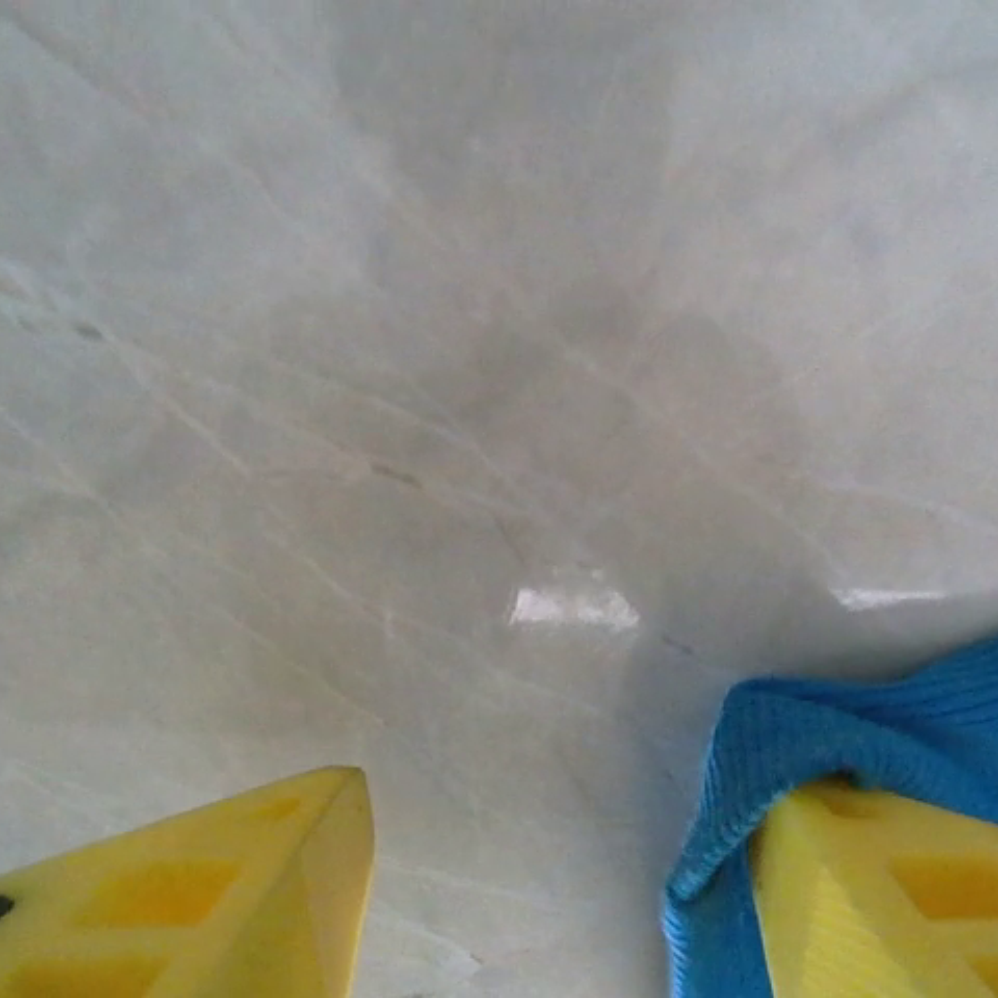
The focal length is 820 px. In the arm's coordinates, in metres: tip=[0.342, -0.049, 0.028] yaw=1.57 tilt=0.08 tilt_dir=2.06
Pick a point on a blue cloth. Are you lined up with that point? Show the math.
Blue cloth: pixel (982, 707)
Where the gripper would land: (552, 741)
Error right in the image: about 0.054 m
Error up in the image: about 0.005 m
Image right, in the arm's axes = (cos(yaw), sin(yaw)) = (cos(1.57), sin(1.57)) = (0.001, 1.000)
Image up, in the arm's axes = (-sin(yaw), cos(yaw)) = (-1.000, 0.001)
Move = error right * image right + error up * image up = 0.054 * (0.001, 1.000) + 0.005 * (-1.000, 0.001) = (-0.005, 0.054) m
Target = tip + move = (0.342, -0.049) + (-0.005, 0.054) = (0.337, 0.005) m
Length of the move = sqrt((-0.005)^2 + 0.054^2) = 0.054 m
Lined up (within 0.02 m)? 0.054 >= 0.02, so no
